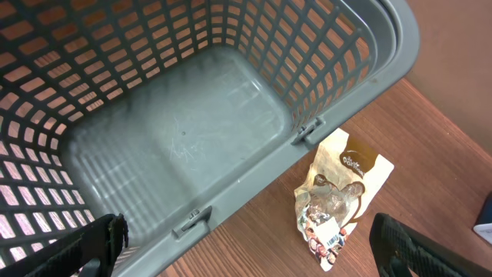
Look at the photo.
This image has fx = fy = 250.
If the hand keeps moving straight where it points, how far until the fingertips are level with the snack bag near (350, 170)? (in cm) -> About 29.6 centimetres.
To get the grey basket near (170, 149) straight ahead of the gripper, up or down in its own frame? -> Down.
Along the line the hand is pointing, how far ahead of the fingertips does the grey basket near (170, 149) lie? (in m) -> About 0.300 metres.
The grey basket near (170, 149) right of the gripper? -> No.
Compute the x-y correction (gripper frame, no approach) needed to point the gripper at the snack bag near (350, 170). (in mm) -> 183 millimetres to the right and 168 millimetres down.
